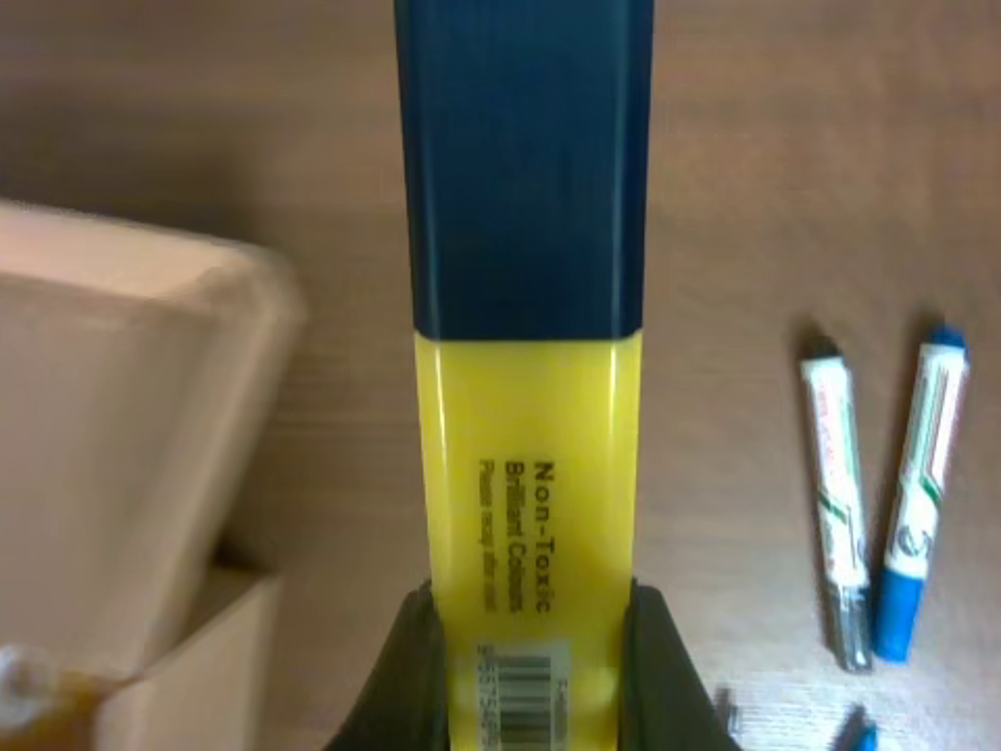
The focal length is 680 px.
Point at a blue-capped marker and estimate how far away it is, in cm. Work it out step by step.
Position in the image: (945, 366)
Edges: (892, 661), (950, 328)
Size in pixels = sqrt((950 - 892)^2 + (661 - 328)^2) = 338 px
Actual size: about 14.1 cm
Depth = focal length * actual size / size in pixels = 680 * 14.1 / 338 = 28.4 cm
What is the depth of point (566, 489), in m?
0.072
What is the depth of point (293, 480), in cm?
30.1
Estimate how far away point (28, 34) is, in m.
0.296
